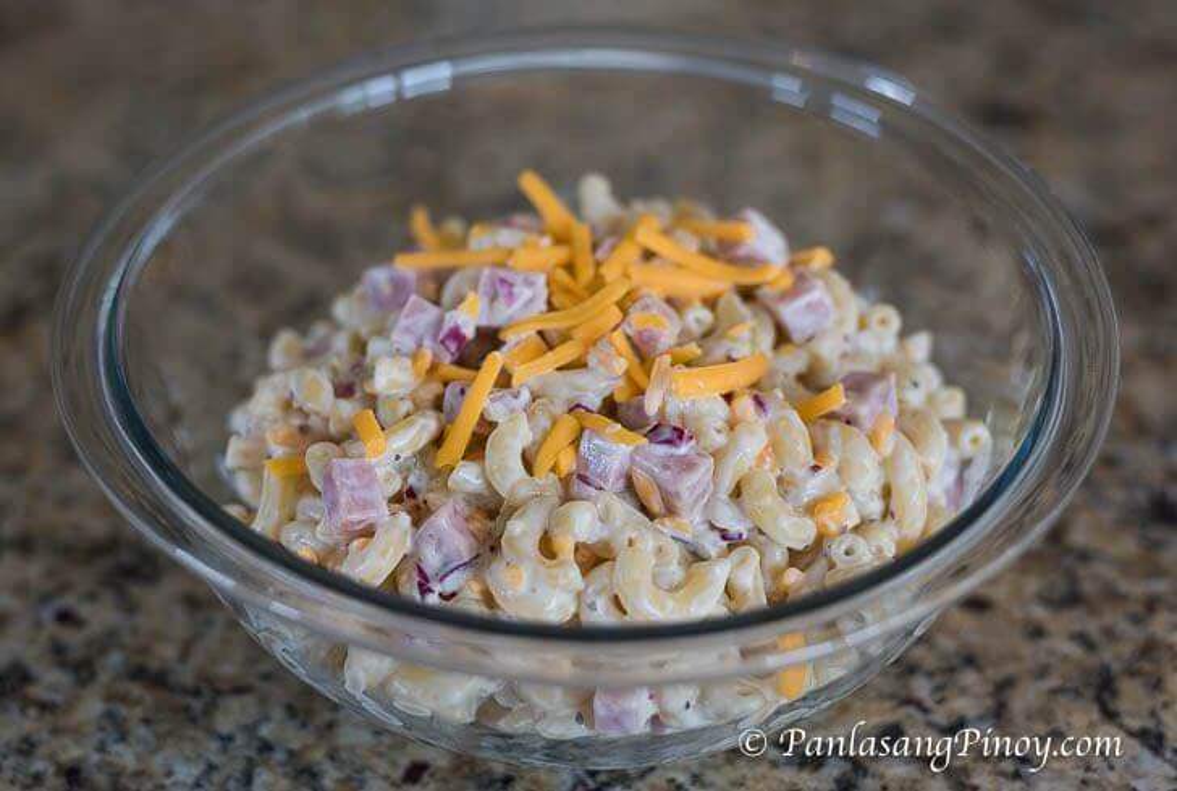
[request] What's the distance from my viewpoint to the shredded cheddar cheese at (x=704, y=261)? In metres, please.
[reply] 0.441
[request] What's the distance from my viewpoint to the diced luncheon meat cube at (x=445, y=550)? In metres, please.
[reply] 0.394
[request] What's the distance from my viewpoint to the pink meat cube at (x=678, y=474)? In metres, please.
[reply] 0.396
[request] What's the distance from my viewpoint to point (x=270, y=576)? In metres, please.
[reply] 0.379
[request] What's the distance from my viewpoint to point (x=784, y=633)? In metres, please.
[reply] 0.366
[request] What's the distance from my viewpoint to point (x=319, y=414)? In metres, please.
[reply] 0.430
